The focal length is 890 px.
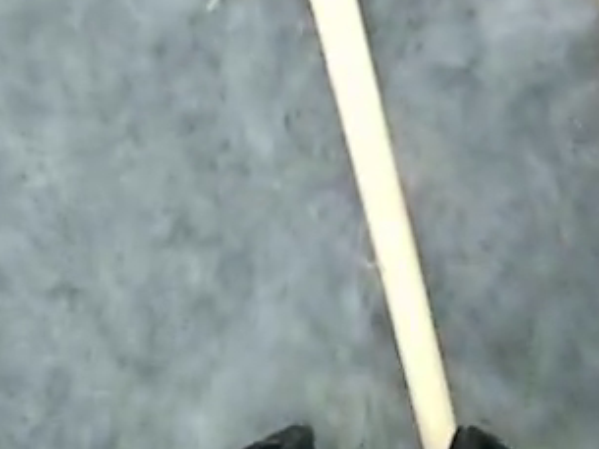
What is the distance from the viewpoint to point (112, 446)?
0.144 metres

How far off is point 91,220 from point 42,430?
35 mm

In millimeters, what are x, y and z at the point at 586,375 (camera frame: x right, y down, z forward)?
(52, 27, 156)

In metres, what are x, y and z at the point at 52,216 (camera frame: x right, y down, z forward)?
(-0.037, -0.001, 0.137)

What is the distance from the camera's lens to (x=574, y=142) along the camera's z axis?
14.7cm

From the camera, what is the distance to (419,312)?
0.148 m

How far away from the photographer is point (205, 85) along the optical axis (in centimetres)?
13.7

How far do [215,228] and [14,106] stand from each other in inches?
1.31

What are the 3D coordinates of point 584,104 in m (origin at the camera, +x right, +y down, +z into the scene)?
(0.047, -0.020, 0.147)

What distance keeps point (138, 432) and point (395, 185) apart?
0.190 ft

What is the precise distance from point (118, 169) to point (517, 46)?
0.213ft

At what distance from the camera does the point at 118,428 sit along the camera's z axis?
14.4 cm

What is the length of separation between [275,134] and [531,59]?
43mm

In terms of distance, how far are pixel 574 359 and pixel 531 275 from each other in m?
0.018

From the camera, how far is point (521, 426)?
155 millimetres

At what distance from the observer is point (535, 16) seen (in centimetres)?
14.2

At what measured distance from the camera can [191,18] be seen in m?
0.135

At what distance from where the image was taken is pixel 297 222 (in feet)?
0.469
